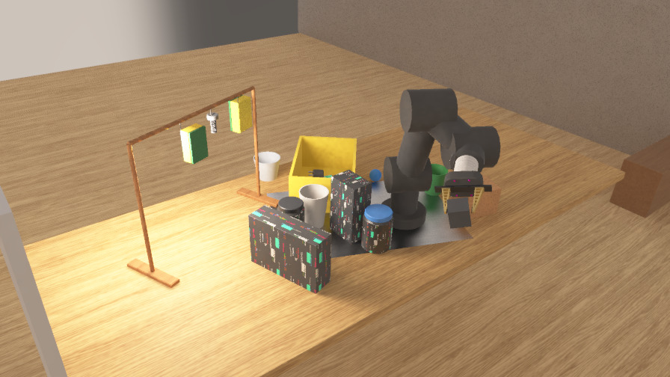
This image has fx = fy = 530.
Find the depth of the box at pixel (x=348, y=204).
approximately 145 cm
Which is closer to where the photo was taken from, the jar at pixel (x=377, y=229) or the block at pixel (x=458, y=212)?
the block
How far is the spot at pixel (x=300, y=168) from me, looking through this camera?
approximately 186 cm
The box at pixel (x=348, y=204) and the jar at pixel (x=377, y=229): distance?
approximately 11 cm
